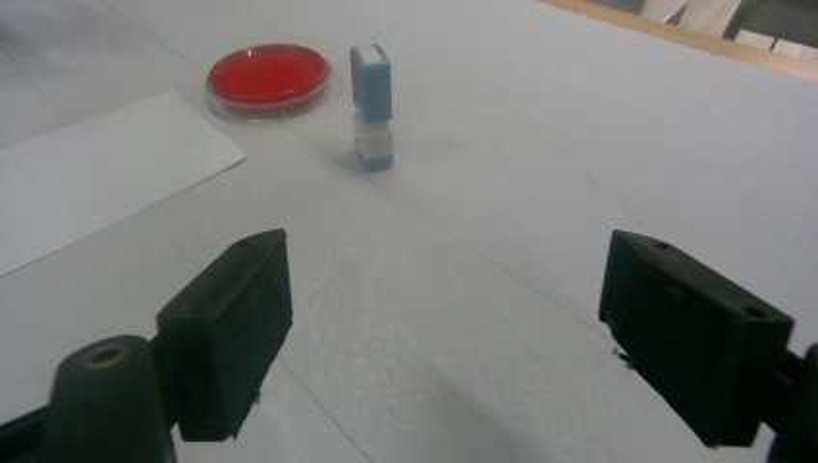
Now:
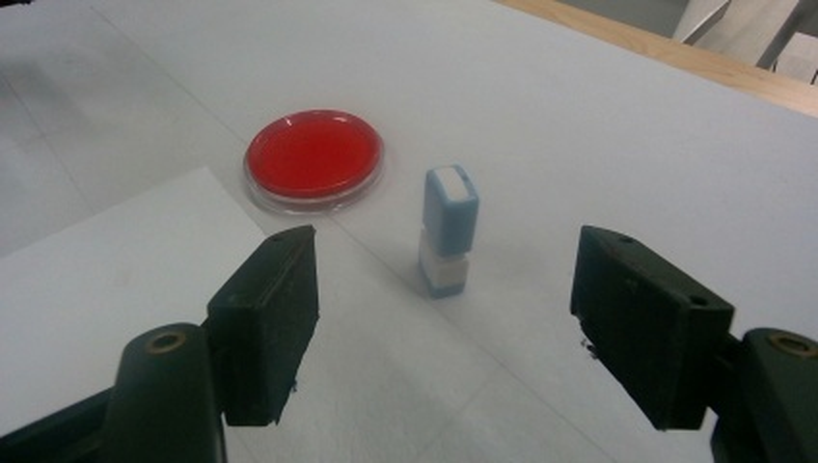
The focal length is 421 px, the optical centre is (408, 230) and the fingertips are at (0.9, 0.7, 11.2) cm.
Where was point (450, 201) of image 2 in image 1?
[365, 64]
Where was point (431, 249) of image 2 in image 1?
[359, 123]
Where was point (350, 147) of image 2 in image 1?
[300, 68]
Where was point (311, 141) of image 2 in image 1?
[266, 64]
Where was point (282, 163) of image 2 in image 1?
[240, 80]
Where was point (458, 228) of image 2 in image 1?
[377, 94]
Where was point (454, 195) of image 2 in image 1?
[370, 61]
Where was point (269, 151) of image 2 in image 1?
[229, 72]
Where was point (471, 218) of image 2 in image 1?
[387, 82]
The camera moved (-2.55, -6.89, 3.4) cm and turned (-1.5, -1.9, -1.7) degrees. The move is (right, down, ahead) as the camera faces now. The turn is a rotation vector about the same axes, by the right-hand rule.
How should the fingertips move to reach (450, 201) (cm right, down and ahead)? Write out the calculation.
Match in image 1: (365, 64)
Lens distortion: small
With the camera's turn undone = (365, 64) rotated by (1.5, 1.9, 1.7) degrees = (384, 51)
Shift in y = 51 − 201 = -150 px
Pixels from centre = 51 − 230 = -179 px
Depth = (focal length × move down − pixels from centre × move ahead) / shift = (421 × (-6.89) − (-179) × 3.4) / (-150) = (-2900.69 − (-608.6)) / (-150) = -2292.09 / (-150) = 15.3 cm
Right of the camera = (x − centre x) × depth / focal length = (450 − 408) × 15.3 / 421 = 1.5 cm
Down from the camera = (y − centre y) × depth / focal length = (201 − 230) × 15.3 / 421 = -1.1 cm
From the fingertips = (right, down, depth) − fingertips = (1.5, -1.1, 15.3) − (0.9, 0.7, 11.2) = (0.6, -1.8, 4.1) cm
Between the fingers? no
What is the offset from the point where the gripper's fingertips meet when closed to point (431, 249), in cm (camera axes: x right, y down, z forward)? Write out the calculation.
Match in image 1: (359, 123)
Lens distortion: small
With the camera's turn undone = (359, 123) rotated by (1.5, 1.9, 1.7) degrees = (376, 110)
Shift in y = 110 − 249 = -139 px
Pixels from centre = 110 − 230 = -120 px
Depth = (focal length × move down − pixels from centre × move ahead) / shift = (421 × (-6.89) − (-120) × 3.4) / (-139) = (-2900.69 − (-408)) / (-139) = -2492.69 / (-139) = 17.9 cm
Right of the camera = (x − centre x) × depth / focal length = (431 − 408) × 17.9 / 421 = 1.0 cm
Down from the camera = (y − centre y) × depth / focal length = (249 − 230) × 17.9 / 421 = 0.8 cm
From the fingertips = (right, down, depth) − fingertips = (1.0, 0.8, 17.9) − (0.9, 0.7, 11.2) = (0.1, 0.1, 6.7) cm
Between the fingers? no
